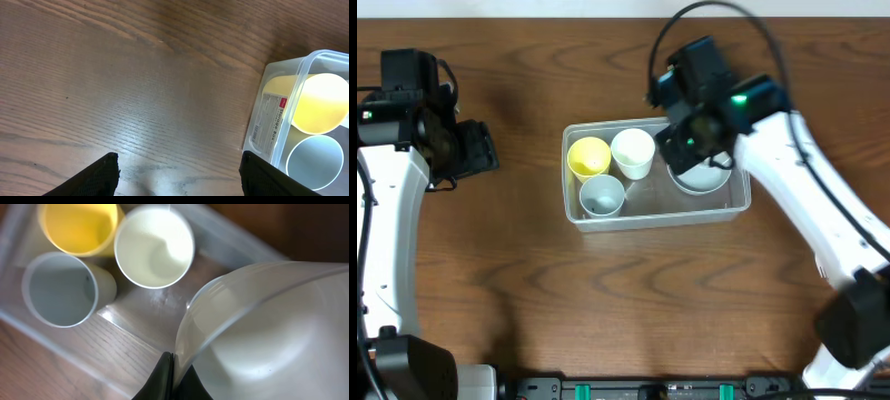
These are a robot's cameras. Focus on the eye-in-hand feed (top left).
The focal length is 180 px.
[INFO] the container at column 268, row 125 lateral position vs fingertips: right: 13 cm
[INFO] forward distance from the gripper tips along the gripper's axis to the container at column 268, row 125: 13 cm
